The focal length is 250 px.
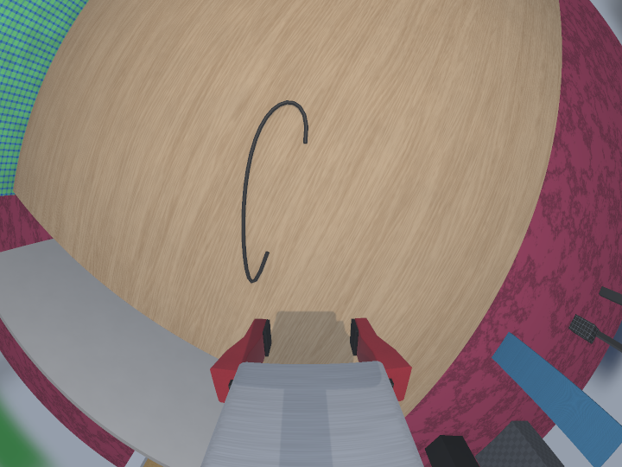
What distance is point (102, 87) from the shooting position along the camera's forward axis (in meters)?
0.309

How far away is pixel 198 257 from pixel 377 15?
491 millimetres

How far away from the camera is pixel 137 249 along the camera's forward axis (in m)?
0.356

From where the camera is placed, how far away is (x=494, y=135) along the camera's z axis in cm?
32.4

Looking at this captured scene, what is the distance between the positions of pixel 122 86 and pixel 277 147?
1.096 ft

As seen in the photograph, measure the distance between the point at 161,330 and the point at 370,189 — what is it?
26.56 inches

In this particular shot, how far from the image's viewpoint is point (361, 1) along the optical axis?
290mm

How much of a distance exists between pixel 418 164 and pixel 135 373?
0.713 m

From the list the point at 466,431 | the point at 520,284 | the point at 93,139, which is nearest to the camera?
the point at 93,139

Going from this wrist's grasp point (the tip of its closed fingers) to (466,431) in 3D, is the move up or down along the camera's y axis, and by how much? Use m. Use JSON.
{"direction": "down", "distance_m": 1.657}

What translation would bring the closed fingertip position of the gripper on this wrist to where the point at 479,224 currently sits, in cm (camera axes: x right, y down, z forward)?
(27.6, -8.9, 16.8)

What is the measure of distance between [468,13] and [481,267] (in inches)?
19.31

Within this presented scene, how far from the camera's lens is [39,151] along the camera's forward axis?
324 millimetres

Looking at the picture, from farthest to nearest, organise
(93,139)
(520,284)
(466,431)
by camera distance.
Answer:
(466,431)
(520,284)
(93,139)

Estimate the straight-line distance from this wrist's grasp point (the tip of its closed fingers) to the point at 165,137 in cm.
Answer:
35.2

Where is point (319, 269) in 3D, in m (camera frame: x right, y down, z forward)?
(0.012, 0.052, 0.359)

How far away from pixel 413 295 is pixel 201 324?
1.143 feet

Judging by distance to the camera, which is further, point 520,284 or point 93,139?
point 520,284

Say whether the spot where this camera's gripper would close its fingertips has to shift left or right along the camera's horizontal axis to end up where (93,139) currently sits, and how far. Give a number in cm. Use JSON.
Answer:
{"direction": "left", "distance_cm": 41.0}

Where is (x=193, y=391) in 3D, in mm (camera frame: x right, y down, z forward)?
(-284, 380, 477)

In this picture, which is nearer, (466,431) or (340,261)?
(340,261)

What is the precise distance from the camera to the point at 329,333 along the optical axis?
0.375 meters

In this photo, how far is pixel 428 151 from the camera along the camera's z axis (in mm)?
331

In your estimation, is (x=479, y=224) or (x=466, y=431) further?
(x=466, y=431)

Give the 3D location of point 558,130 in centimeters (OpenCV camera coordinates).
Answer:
(172.8, -72.1, 103.4)

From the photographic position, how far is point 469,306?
0.369 meters

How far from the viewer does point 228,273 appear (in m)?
0.361
